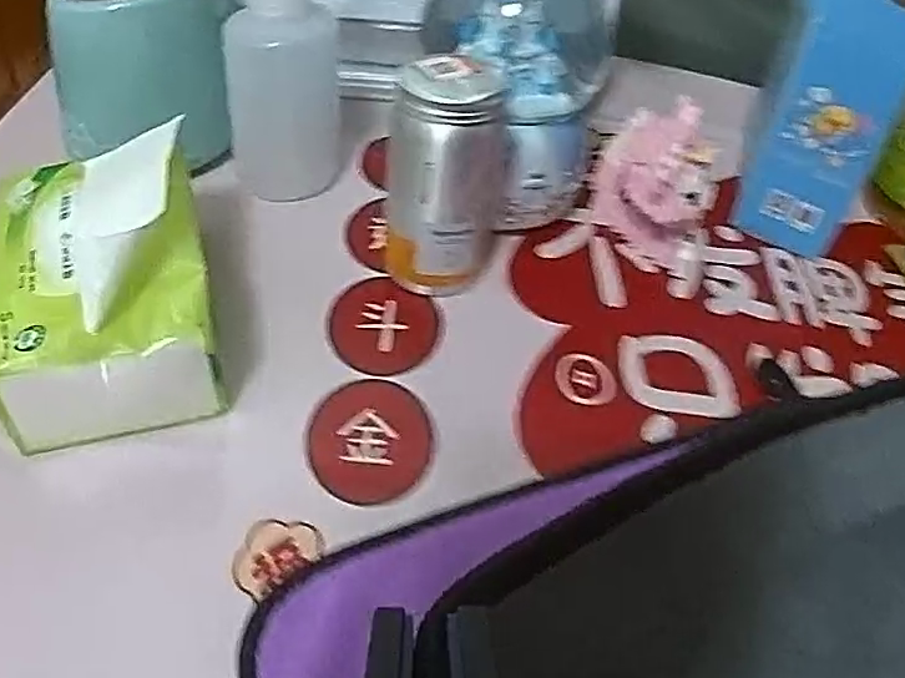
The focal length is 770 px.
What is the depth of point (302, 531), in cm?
30.7
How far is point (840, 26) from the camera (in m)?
0.31
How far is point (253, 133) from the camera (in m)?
0.39
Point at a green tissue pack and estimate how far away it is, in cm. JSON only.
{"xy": [95, 339], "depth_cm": 28.3}
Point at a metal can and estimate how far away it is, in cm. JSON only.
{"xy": [449, 125], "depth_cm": 30.9}
